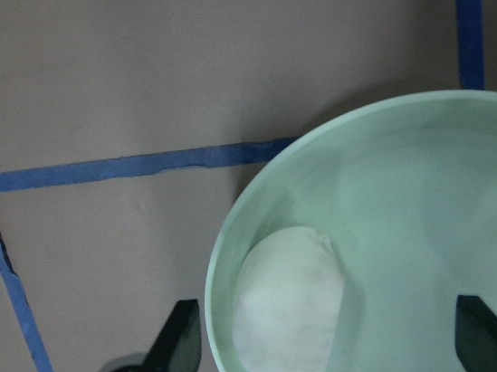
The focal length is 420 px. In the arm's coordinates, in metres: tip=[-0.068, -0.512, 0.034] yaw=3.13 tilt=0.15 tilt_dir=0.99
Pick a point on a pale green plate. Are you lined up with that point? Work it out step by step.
Pale green plate: at (415, 182)
Spot straight below the gripper: (325, 277)
Offset right in the image ≈ 0.039 m
Offset up in the image ≈ 0.039 m
Image right, in the arm's axes = (cos(yaw), sin(yaw)) = (cos(3.13), sin(3.13)) = (-1.000, 0.012)
Image up, in the arm's axes = (-sin(yaw), cos(yaw)) = (-0.012, -1.000)
Move = offset right × image right + offset up × image up = 0.039 × (-1.000, 0.012) + 0.039 × (-0.012, -1.000) = (-0.039, -0.039) m
Target = tip + move = (-0.068, -0.512) + (-0.039, -0.039) = (-0.107, -0.551) m
Length of the move = √((-0.039)² + (-0.039)²) = 0.055 m
Lined up (within 0.02 m)? 0.055 ≥ 0.02, so no
